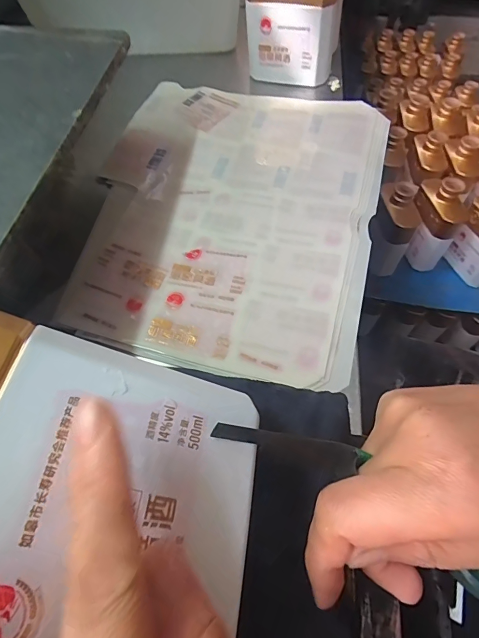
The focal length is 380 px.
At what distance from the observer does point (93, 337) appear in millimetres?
333

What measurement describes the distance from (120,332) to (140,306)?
31mm

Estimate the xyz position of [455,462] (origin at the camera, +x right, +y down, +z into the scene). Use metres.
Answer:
(0.070, 0.047, 0.125)

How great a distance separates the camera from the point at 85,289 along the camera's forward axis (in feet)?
1.175

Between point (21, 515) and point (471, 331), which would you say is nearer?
point (21, 515)

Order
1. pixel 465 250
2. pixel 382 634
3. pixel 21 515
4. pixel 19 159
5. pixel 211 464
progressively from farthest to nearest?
pixel 465 250
pixel 19 159
pixel 382 634
pixel 211 464
pixel 21 515

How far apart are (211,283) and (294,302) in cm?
8.0

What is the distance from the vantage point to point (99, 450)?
0.328 feet

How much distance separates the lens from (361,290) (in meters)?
0.346

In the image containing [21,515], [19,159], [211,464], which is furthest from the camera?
[19,159]

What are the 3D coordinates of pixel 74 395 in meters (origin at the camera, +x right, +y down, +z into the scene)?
(-0.054, 0.025, 0.125)

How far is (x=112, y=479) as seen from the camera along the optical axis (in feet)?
0.319

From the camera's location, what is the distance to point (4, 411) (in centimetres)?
11.4

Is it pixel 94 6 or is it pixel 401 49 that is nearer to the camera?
pixel 94 6

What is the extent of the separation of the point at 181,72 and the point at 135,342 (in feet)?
1.456

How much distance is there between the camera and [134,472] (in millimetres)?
124

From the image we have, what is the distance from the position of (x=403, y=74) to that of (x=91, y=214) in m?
1.362

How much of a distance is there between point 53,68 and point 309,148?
276 millimetres

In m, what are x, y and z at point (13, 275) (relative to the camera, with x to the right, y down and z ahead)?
(-0.194, -0.037, 0.329)

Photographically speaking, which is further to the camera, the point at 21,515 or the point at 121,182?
the point at 121,182

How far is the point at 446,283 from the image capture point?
0.762 m

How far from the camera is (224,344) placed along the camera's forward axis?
33.0cm

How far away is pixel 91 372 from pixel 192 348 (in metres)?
0.200
